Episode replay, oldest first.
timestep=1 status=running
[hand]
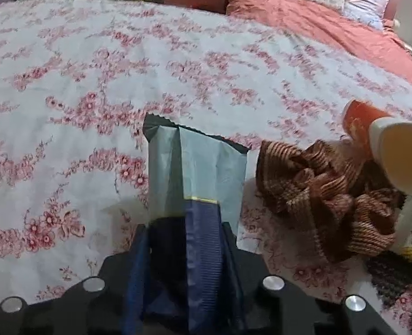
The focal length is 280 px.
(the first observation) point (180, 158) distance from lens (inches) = 4.3
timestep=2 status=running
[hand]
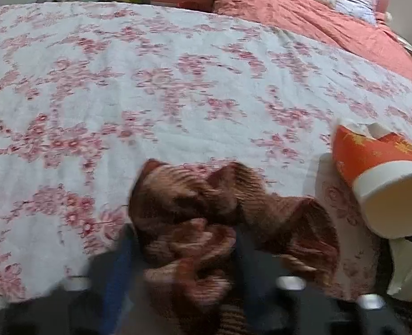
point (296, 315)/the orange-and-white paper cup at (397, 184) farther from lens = orange-and-white paper cup at (397, 184)
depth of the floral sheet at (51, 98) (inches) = 7.0
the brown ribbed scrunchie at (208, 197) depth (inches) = 4.3
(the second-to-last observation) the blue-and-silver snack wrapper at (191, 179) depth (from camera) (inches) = 4.1
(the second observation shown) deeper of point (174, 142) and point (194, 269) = point (174, 142)
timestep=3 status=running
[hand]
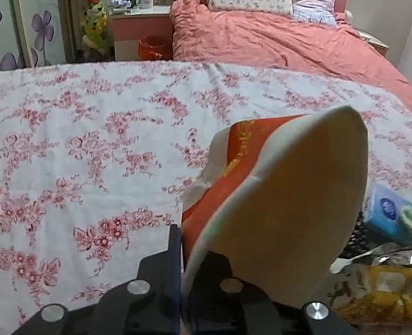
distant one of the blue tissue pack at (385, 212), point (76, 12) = point (76, 12)
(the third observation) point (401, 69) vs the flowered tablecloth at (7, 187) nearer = flowered tablecloth at (7, 187)
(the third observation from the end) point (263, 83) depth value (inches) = 10.2
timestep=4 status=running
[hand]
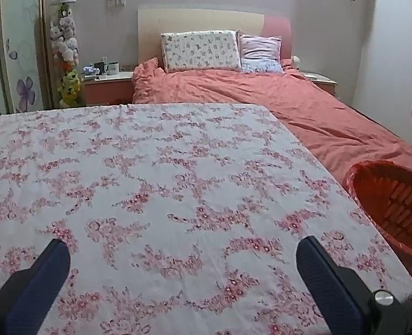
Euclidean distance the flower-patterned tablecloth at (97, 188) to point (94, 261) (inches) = 5.1
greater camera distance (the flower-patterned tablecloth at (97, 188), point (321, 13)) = point (321, 13)
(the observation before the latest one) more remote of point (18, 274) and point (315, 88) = point (315, 88)
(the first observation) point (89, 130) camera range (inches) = 7.1
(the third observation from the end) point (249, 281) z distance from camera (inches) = 3.1
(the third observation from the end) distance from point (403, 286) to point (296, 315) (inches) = 3.9
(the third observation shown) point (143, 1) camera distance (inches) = 69.2
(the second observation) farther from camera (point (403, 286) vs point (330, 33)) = point (330, 33)
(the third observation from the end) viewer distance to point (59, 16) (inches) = 11.1
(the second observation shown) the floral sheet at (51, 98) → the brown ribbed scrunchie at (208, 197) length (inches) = 5.8
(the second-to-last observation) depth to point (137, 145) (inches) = 9.6
